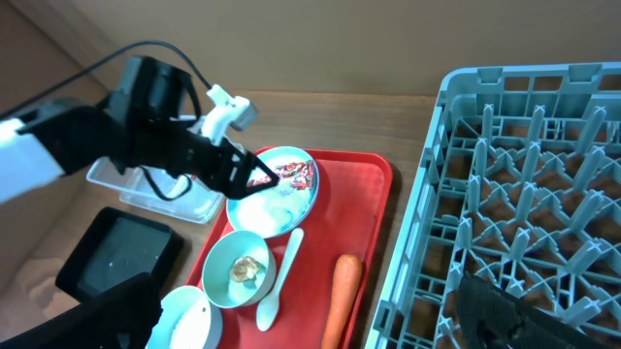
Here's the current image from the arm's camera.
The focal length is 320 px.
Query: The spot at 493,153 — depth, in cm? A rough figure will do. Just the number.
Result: 43
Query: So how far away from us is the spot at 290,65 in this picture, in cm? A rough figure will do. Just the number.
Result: 63
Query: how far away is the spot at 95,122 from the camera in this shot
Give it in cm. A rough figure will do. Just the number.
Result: 31
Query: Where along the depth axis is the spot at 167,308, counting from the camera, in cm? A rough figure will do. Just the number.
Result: 50
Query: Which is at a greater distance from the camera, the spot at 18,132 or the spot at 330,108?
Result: spot at 330,108
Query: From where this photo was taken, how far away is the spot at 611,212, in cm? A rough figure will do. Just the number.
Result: 34
